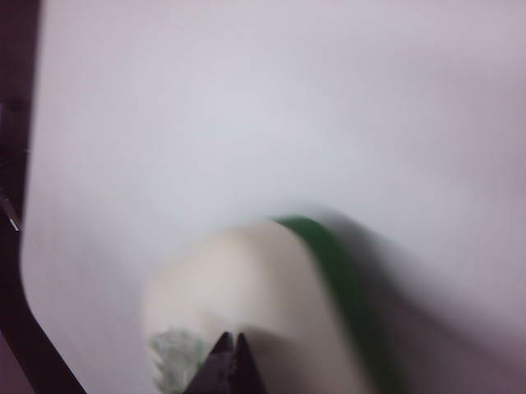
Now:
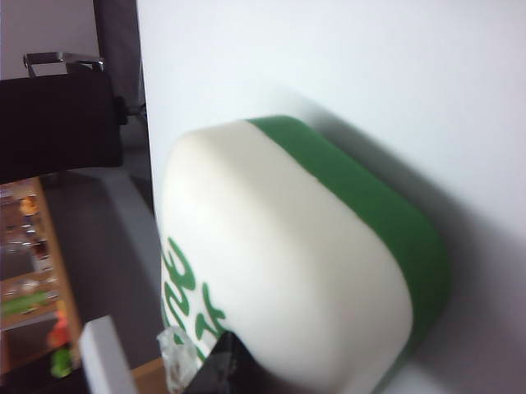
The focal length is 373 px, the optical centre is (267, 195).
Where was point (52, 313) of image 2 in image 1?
out of view
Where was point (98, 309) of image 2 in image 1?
out of view
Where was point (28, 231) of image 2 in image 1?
out of view
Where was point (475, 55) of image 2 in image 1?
[257, 128]
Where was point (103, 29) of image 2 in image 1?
out of view
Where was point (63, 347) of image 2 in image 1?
out of view
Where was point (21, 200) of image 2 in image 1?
out of view
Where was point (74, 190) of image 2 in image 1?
out of view
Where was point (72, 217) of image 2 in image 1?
out of view
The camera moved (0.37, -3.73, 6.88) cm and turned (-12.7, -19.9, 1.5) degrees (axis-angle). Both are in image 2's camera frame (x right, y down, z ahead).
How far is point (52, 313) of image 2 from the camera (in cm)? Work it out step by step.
Same point in image 1: out of view, so can't triangulate
Depth ≈ 161.0 cm
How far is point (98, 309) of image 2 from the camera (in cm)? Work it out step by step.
Same point in image 1: out of view, so can't triangulate
Depth ≈ 161.5 cm
